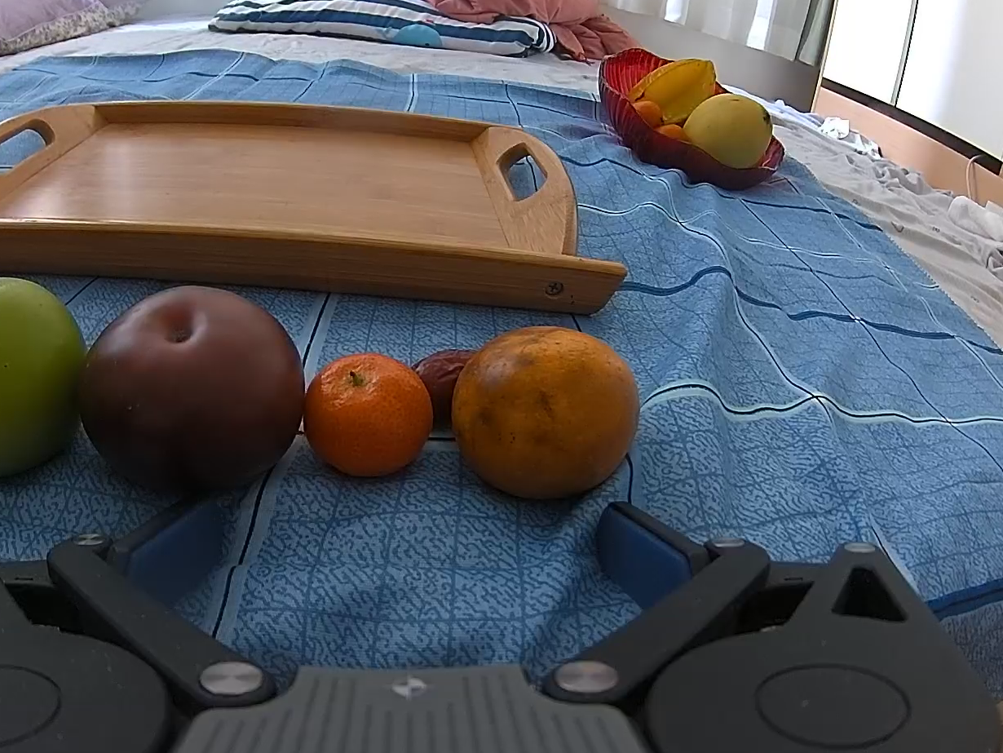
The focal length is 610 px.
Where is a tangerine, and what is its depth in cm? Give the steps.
Position in the image: (366, 405)
Edges: (303, 415), (432, 415)
Size in the image = 432 - 303 = 129 px
Physical size ~ 3.5 cm
Distance = focal length * physical size / size in the image = 610 * 3.5 / 129 = 16.6 cm
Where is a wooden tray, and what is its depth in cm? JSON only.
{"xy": [343, 199], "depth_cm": 32.8}
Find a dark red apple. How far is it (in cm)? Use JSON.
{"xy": [194, 383], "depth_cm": 13.9}
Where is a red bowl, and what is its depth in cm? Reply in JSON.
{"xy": [624, 70], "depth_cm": 59.2}
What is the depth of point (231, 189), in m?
0.327
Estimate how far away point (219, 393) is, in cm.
14.1
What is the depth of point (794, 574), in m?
0.074
